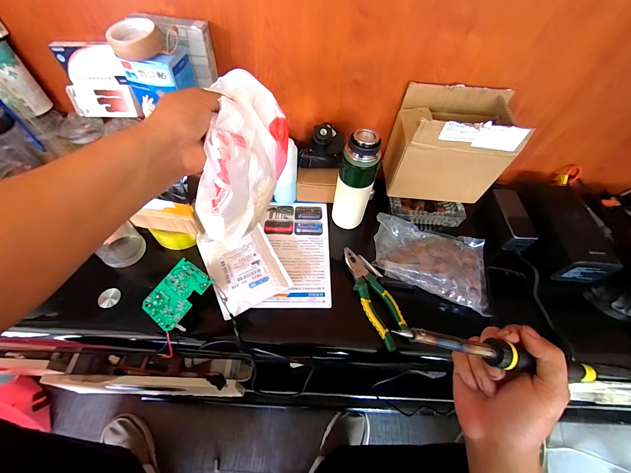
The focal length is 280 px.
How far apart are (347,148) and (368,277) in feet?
0.75

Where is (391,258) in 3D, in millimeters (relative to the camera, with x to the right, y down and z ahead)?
(147, 42, 529)

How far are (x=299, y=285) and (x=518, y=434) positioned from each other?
34.4 cm

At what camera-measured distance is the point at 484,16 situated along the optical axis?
0.42 m

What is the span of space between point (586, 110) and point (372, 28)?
17.79 inches

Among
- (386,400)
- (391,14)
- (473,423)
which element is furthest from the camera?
(386,400)

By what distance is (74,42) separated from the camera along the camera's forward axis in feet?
1.48

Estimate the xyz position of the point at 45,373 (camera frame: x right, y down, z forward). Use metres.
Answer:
(-0.550, 0.279, 0.561)

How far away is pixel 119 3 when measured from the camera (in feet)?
1.40

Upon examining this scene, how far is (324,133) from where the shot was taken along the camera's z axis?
52.0 cm

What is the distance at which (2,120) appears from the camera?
46.0cm

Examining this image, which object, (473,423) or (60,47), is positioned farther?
(60,47)

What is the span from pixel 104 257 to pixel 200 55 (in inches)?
15.15

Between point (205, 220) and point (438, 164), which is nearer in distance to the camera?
point (205, 220)

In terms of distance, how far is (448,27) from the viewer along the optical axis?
429 millimetres

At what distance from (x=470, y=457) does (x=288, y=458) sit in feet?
1.87

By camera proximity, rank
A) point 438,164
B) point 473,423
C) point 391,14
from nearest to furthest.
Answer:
1. point 473,423
2. point 391,14
3. point 438,164

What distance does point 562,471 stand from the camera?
651 mm

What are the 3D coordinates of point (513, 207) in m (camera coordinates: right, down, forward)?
(0.418, -0.061, 0.583)

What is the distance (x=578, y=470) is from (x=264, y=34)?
113.8 cm

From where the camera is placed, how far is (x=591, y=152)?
0.60m

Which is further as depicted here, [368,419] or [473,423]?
[368,419]

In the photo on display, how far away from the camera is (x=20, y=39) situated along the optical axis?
0.47 meters
